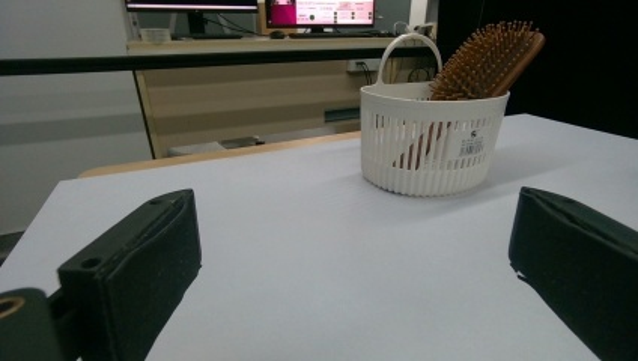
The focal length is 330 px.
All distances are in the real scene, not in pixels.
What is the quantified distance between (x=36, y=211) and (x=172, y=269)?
157.2 cm

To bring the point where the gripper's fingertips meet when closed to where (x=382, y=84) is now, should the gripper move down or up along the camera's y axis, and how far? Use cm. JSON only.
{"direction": "up", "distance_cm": 11.8}

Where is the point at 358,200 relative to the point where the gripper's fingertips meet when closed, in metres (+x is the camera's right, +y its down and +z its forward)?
(0.031, 0.013, 0.225)

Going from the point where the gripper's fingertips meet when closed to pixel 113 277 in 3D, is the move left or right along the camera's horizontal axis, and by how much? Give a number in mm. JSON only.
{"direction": "left", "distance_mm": 46}

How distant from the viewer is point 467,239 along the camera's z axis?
0.895ft

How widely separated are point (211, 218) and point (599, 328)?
0.951 feet

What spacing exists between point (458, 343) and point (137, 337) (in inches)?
6.91

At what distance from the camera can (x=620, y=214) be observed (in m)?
0.31

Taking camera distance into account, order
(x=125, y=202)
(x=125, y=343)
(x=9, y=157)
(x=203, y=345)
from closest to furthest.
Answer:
(x=125, y=343), (x=203, y=345), (x=125, y=202), (x=9, y=157)

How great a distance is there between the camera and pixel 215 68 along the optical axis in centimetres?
134.7

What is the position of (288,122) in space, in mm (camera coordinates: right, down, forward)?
(-153, -282, 1589)

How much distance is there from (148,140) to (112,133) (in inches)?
5.02

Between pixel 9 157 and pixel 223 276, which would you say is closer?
pixel 223 276

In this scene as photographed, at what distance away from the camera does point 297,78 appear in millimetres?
1514

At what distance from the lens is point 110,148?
4.186 ft

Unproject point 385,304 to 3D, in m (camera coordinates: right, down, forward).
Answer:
(0.043, 0.080, 0.210)

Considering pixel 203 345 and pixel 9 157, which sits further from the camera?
pixel 9 157

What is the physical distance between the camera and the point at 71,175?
125.0 cm

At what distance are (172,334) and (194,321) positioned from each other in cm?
1.4

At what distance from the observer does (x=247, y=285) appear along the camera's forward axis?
22.7cm

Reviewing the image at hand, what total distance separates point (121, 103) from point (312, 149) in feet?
3.57

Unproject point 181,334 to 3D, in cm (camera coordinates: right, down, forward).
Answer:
(-8.1, 9.0, 19.0)

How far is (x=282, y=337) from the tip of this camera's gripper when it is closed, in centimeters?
11.6

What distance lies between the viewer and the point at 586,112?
88.5cm

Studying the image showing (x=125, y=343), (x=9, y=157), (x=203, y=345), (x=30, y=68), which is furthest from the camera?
(x=9, y=157)

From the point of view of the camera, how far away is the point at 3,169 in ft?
3.78

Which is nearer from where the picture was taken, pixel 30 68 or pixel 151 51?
pixel 30 68
